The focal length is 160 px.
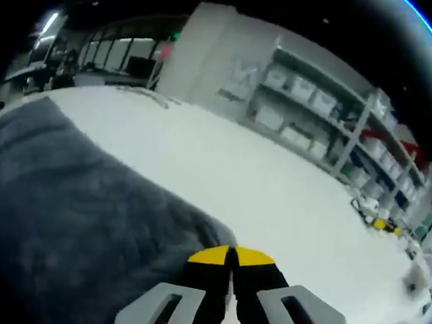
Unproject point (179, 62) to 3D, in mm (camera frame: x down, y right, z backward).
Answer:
(-1733, -651, -2334)

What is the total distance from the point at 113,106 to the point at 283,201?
547 mm

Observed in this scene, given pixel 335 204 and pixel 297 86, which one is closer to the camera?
pixel 335 204

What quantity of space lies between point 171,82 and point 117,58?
268.2 cm

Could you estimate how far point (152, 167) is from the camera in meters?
0.221

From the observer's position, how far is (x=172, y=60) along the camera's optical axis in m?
2.329

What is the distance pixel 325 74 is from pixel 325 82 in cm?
32.6

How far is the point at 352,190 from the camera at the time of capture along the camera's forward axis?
671 millimetres

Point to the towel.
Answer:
(74, 212)

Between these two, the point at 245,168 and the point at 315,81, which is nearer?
the point at 245,168

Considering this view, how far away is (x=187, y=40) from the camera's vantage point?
85.23 inches

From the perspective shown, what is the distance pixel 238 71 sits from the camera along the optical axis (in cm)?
231.6

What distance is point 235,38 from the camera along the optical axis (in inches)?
83.61

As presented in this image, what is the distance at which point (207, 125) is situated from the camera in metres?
0.589

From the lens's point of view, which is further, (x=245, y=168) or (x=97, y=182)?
(x=245, y=168)

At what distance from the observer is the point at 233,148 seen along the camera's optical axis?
1.517ft

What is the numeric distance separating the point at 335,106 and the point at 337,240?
2.699 m

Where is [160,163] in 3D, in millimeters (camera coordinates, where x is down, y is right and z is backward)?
(1, -87, -242)
